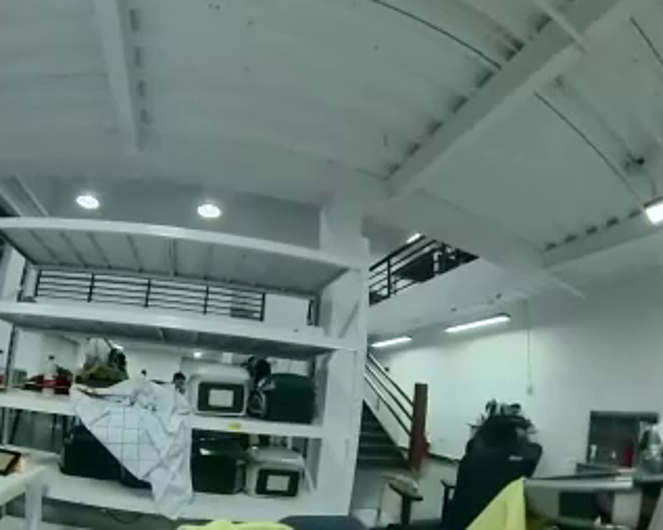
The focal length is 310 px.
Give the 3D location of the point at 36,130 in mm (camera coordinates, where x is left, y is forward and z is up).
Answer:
(1956, 1713, 1188)

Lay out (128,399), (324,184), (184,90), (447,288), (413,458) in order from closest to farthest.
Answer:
1. (128,399)
2. (184,90)
3. (324,184)
4. (413,458)
5. (447,288)

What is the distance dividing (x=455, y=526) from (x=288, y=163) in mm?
2441

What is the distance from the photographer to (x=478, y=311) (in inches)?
209.87

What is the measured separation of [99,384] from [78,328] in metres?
0.365

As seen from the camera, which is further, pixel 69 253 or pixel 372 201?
pixel 372 201

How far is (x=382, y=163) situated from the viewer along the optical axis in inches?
101.00

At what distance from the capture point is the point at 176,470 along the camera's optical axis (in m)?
0.946

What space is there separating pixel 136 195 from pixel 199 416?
251.68 inches

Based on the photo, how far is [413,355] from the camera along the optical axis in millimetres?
6433

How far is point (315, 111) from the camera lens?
2092 millimetres

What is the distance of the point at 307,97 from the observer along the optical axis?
1988mm

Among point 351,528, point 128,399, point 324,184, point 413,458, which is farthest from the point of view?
point 413,458

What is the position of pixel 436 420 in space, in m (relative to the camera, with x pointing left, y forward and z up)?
(-2.013, 5.361, -2.577)

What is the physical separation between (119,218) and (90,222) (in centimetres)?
666.6

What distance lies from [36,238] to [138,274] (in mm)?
675

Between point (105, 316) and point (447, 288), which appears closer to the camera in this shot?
point (105, 316)

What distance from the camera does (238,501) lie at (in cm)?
113.7

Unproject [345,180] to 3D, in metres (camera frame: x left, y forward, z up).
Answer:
(-0.114, 2.562, 0.634)

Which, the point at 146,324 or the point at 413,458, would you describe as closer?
the point at 146,324

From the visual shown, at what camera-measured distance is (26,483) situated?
0.553 metres

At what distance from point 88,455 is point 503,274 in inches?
183.87

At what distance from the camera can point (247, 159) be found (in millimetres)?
2295
